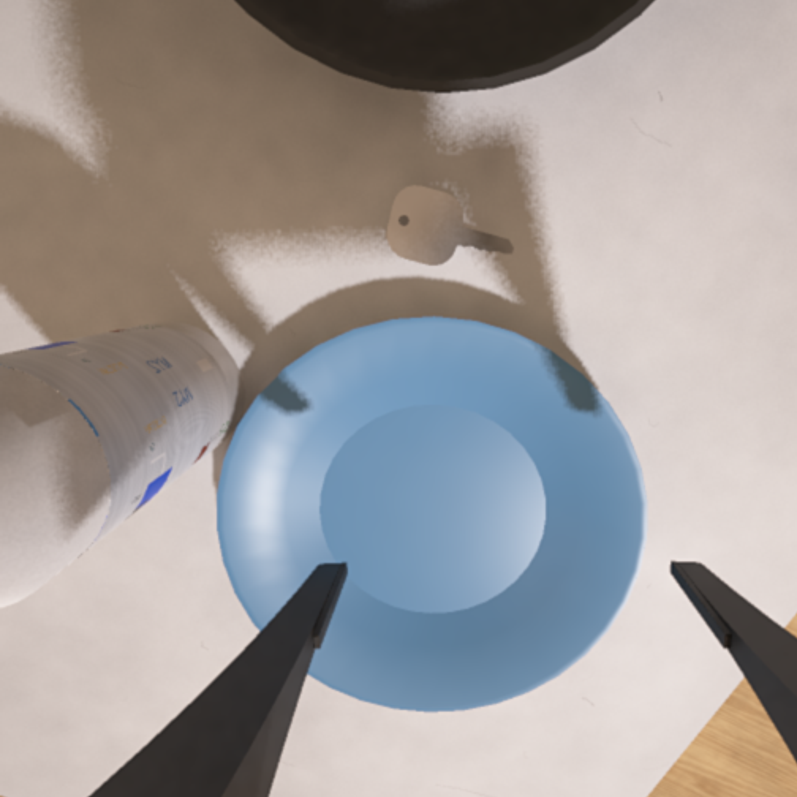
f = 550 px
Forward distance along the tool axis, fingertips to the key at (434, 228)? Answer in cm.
Approximately 6.7cm.

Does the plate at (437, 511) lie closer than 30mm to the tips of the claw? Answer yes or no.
No.

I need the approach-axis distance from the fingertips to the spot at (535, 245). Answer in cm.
Roughly 7.1cm.

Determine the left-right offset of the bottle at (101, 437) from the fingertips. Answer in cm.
Best guess: 10.5cm to the left.

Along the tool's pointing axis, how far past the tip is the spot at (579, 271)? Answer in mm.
Roughly 71mm.

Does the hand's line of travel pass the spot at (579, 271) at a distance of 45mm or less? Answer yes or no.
No.

